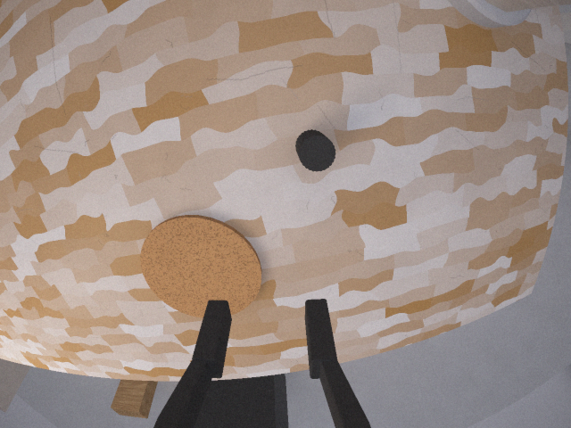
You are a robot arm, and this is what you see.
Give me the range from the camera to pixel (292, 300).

210 millimetres

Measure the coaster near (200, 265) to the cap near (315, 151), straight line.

113 millimetres

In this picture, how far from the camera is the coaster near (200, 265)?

188 millimetres

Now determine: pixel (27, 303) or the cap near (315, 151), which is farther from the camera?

pixel (27, 303)

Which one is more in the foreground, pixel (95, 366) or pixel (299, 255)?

pixel (299, 255)

